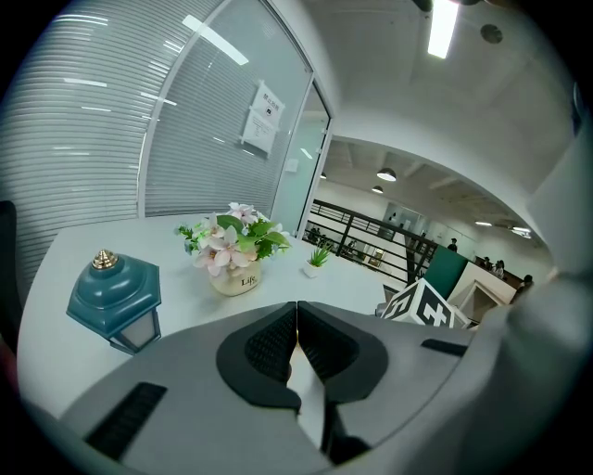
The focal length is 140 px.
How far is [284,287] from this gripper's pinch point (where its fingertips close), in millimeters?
277

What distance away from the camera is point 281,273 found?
430 millimetres

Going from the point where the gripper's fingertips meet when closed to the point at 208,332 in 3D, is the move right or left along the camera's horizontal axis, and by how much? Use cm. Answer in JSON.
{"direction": "left", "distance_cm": 4.9}

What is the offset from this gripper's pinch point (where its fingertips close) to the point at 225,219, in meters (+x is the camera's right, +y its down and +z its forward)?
(-0.133, -0.083, 0.127)

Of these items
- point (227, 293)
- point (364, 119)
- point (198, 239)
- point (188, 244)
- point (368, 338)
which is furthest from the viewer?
point (364, 119)

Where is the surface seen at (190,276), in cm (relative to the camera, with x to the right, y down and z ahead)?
(-25.6, 10.2, 28.9)

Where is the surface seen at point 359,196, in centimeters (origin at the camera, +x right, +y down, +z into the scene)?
(214.3, -129.5, 426.7)

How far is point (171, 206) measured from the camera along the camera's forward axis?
587 mm

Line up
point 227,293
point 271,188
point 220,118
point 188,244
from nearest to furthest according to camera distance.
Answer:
point 188,244, point 227,293, point 220,118, point 271,188

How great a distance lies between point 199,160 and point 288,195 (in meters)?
1.324

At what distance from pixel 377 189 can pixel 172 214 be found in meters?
4.760

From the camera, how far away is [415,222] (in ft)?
13.226

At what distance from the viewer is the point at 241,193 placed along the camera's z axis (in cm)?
99.0

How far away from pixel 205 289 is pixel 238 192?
0.846 meters

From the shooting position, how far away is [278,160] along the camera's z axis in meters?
1.204

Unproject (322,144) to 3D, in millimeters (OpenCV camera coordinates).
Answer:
(448, -1456, 1977)

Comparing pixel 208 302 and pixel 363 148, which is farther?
pixel 363 148

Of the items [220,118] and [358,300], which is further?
[220,118]

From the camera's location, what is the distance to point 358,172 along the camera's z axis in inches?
158.45

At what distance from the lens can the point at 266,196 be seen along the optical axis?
1.258 meters

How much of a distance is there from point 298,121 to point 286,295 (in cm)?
154.5

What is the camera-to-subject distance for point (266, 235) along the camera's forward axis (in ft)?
0.775

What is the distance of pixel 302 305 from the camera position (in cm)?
9.8

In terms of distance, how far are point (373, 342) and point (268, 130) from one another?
1.256 meters

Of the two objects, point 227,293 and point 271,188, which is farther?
point 271,188

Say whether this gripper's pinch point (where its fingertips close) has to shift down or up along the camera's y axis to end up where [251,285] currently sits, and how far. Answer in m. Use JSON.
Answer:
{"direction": "down", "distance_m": 0.066}

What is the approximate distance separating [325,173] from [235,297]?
4887mm
